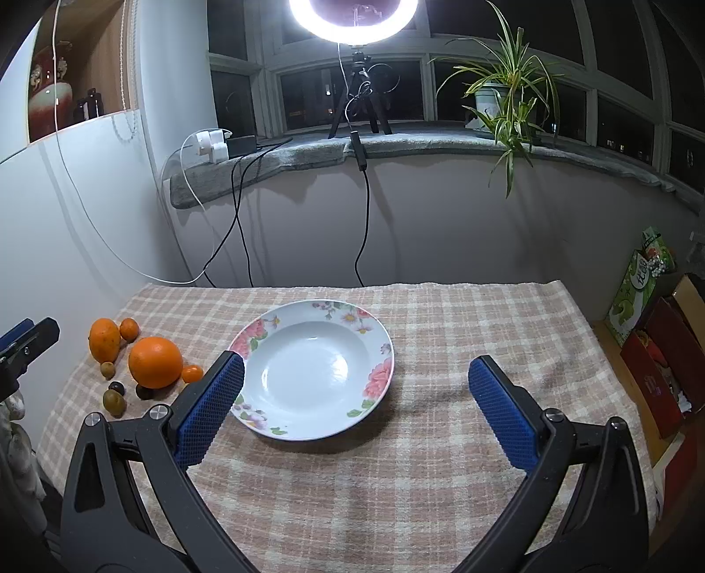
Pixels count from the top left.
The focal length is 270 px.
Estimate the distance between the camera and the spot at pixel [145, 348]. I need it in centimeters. 24.1 cm
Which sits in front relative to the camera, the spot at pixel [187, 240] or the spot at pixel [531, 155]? the spot at pixel [531, 155]
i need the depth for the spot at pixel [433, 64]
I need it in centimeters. 85.0 cm
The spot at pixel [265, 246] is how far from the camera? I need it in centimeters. 56.8 cm
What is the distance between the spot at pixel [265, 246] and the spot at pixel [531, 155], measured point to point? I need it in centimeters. 56.9 cm
